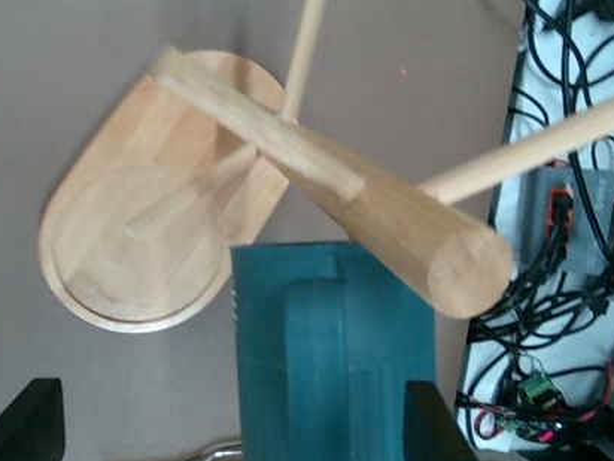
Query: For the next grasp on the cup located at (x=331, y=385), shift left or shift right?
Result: In this image, the cup located at (x=331, y=385) sits on the gripper's right.
